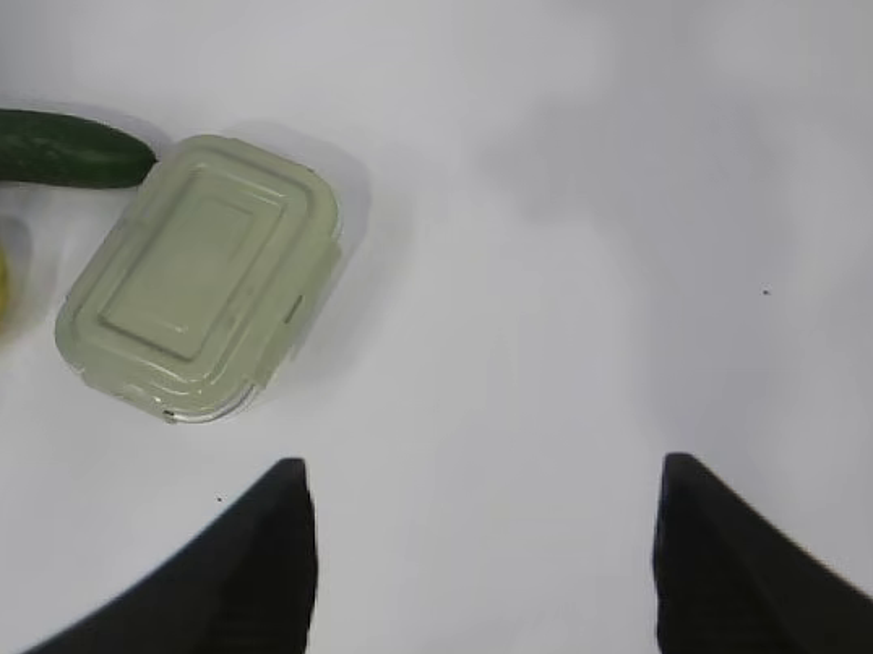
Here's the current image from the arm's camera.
Question: With x growing to the right, is centre_x minus the cucumber's x less than zero?
Answer: no

Question: To grab the cucumber, should the gripper head left or right in the camera's view?
Answer: left

